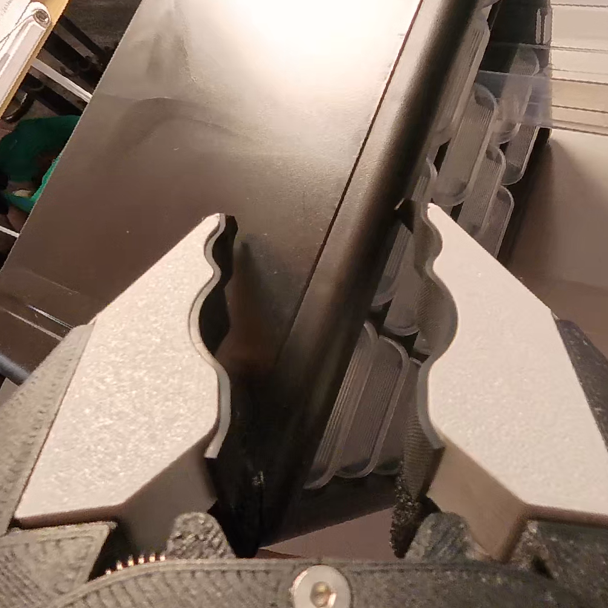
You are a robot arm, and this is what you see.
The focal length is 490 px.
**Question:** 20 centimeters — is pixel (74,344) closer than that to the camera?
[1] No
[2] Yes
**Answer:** 2

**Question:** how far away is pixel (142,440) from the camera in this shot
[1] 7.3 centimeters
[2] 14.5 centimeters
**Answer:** 1

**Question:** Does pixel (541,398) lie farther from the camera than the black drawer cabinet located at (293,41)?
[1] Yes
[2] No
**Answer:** 2

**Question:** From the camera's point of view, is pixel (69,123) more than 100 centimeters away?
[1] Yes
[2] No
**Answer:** 1

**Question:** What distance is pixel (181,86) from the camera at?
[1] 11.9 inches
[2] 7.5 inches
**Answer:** 2

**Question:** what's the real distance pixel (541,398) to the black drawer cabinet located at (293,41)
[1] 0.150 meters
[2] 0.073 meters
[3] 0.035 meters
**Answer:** 1

